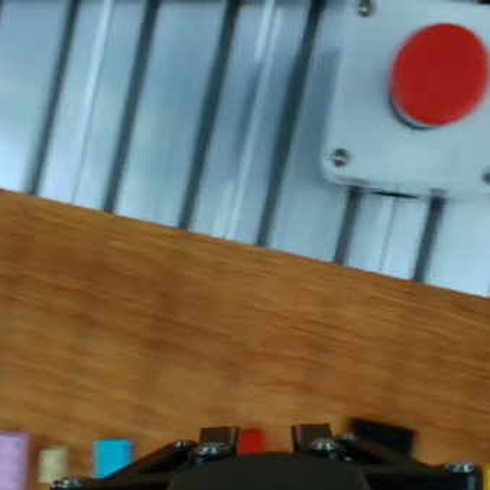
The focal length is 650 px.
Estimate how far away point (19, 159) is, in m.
0.335
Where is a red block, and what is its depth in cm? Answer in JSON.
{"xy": [253, 440], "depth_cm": 32.1}
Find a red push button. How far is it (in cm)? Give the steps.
Position in the image: (438, 72)
Edge pixels: (394, 65), (489, 84)
Apparent span = √((489 - 394)² + (84 - 65)²) = 97 px
Physical span ≈ 3.3 cm
Depth = focal length · physical span / apparent span = 650 · 3.3 / 97 = 22.1 cm
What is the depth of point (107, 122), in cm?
33.2
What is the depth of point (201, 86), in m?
0.328
